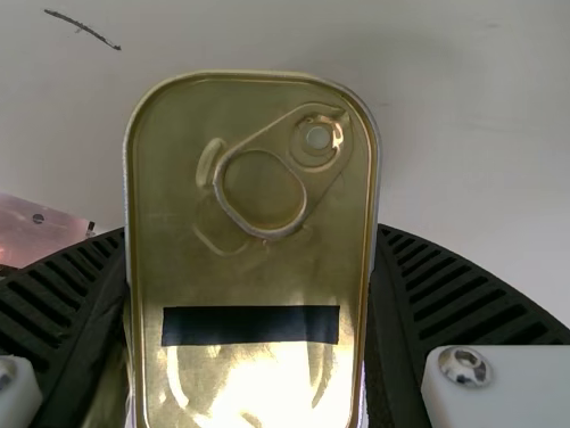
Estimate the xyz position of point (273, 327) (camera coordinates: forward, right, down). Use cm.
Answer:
(10.4, -0.3, 2.6)

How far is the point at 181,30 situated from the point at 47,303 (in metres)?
0.08

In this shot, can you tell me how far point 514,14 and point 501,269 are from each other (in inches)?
3.50

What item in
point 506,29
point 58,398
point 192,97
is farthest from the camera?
point 506,29

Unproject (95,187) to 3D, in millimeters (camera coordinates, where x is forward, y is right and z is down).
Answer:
(133, -57, -8)

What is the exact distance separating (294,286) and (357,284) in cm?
1.5

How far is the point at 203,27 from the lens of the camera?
12.8 centimetres

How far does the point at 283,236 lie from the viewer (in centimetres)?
10.1

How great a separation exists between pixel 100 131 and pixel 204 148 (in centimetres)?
5.1

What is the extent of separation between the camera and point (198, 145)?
0.316 ft

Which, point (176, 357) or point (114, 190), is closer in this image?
point (176, 357)

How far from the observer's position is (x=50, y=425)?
0.07 m

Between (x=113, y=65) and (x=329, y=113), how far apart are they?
0.07m

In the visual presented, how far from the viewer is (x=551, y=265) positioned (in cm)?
16.8

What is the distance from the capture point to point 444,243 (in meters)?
0.16

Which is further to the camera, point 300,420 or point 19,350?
point 300,420

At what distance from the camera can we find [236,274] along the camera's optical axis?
0.334 feet

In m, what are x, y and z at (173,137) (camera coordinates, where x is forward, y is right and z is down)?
(0.096, -0.024, -0.017)

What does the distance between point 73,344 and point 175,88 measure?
5.4 cm

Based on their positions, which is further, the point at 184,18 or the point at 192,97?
the point at 184,18

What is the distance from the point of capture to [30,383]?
6.7 cm

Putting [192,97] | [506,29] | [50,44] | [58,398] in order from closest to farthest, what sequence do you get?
1. [58,398]
2. [192,97]
3. [50,44]
4. [506,29]

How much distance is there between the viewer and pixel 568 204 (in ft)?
0.53
